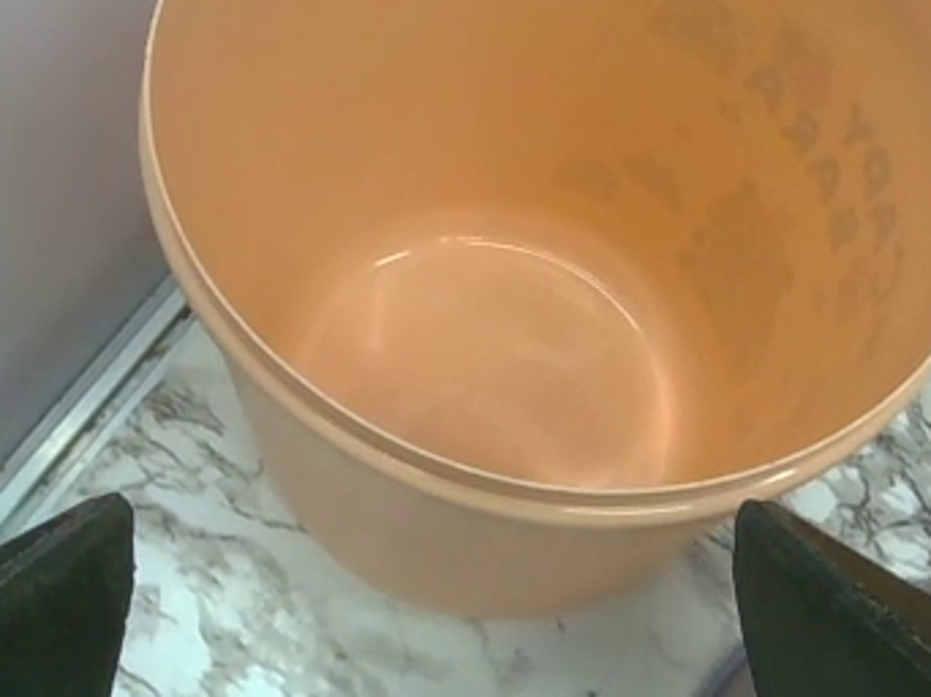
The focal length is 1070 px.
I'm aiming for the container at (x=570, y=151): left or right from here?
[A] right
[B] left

[A] right

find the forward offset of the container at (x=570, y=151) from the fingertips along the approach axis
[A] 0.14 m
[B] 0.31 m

[B] 0.31 m

